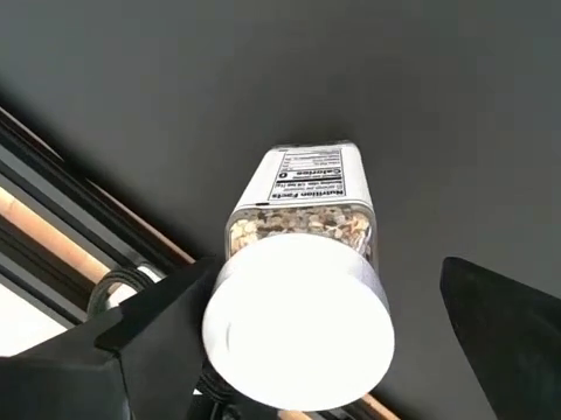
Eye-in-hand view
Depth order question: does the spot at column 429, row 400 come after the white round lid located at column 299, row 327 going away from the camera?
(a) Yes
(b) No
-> a
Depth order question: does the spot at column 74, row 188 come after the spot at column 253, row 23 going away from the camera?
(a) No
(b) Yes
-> b
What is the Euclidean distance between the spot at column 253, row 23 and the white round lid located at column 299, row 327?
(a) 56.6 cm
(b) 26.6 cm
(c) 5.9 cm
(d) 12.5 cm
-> d
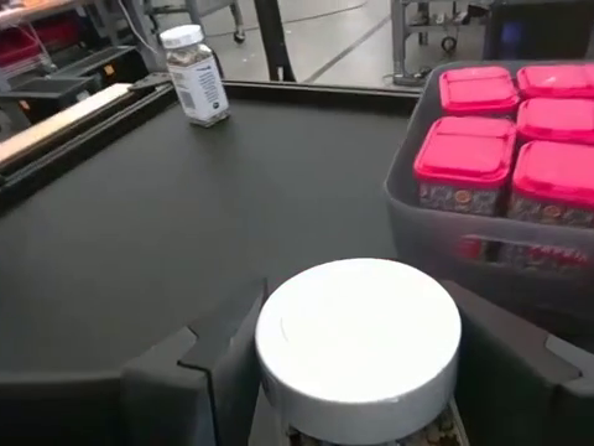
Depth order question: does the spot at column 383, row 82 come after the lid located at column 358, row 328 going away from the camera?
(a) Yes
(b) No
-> a
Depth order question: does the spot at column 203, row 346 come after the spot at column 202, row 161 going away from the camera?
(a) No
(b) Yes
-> a
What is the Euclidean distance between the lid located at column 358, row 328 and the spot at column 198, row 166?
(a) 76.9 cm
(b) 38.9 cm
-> b
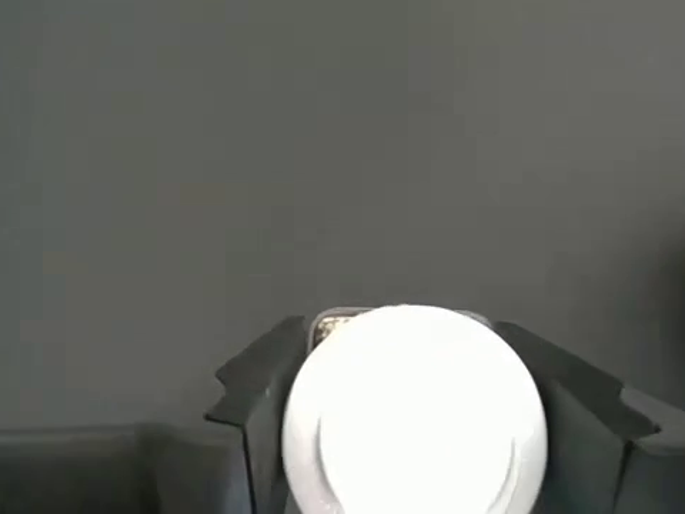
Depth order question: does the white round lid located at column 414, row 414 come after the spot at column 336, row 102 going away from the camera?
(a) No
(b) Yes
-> a
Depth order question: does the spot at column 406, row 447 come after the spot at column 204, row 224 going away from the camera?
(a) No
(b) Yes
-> a
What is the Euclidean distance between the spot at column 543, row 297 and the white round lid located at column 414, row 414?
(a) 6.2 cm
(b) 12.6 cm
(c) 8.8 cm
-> b
